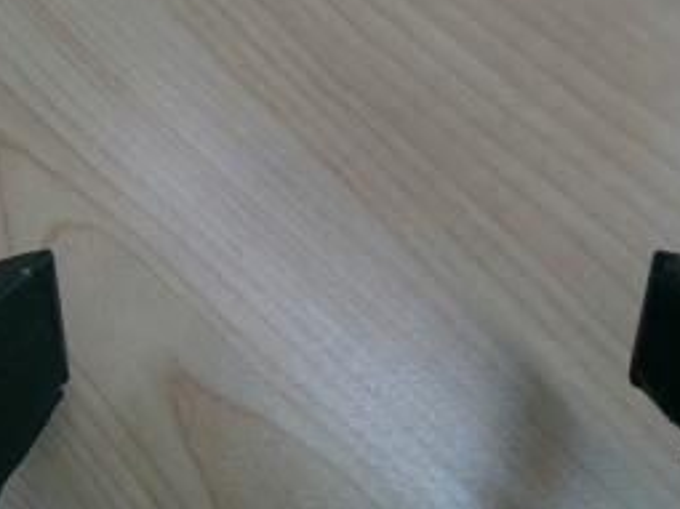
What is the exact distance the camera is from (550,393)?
0.117 metres

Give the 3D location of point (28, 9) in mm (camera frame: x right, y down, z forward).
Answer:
(-84, -66, 147)

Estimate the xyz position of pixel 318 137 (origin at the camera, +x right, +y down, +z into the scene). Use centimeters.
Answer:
(-0.5, -2.8, 13.8)

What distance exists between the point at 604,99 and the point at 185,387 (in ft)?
0.409

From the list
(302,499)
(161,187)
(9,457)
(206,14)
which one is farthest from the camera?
(206,14)

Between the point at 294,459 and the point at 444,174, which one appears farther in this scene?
the point at 444,174

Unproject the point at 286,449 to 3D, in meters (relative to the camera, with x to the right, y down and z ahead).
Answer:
(-0.010, 0.035, 0.106)

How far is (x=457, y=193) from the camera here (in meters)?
0.135

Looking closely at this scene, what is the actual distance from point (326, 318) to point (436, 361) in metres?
0.023

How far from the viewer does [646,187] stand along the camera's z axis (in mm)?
141

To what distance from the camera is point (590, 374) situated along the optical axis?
119mm

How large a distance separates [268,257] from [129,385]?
0.037m

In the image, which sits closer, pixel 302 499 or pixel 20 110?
pixel 302 499

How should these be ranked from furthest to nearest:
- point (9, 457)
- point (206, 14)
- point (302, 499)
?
point (206, 14) > point (302, 499) > point (9, 457)

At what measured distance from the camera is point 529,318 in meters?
0.123

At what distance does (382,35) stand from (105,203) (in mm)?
85

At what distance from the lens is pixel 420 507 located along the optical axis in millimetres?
105

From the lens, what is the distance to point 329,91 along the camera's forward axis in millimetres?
144

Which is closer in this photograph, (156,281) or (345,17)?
(156,281)

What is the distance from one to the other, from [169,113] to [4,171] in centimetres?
4.0

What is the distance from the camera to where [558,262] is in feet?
0.425

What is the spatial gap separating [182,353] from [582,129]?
11.0cm

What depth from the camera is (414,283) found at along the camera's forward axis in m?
0.124
